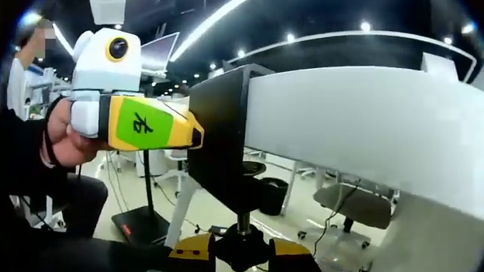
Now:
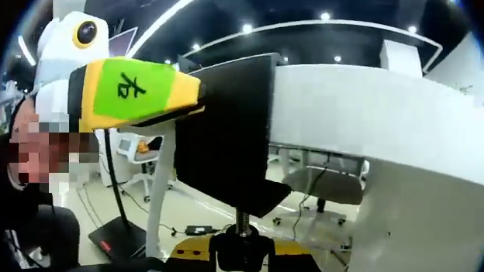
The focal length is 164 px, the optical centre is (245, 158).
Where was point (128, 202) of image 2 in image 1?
[158, 194]
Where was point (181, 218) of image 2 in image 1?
[208, 217]
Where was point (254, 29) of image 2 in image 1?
[297, 39]
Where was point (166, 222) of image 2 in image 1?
[191, 219]
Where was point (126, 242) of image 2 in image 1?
[148, 230]
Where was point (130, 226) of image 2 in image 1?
[156, 216]
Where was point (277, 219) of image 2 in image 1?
[302, 233]
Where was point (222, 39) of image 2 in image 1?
[266, 48]
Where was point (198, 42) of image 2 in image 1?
[242, 49]
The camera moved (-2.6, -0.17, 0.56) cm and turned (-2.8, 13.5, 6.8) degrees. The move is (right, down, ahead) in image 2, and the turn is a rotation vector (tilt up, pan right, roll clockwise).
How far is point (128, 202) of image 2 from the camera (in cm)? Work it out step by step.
Match in image 1: (158, 194)
Lens distortion: too large to triangulate
Depth: about 120.5 cm
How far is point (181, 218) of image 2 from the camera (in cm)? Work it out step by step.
Match in image 1: (208, 217)
Lens distortion: too large to triangulate
Depth: about 115.2 cm
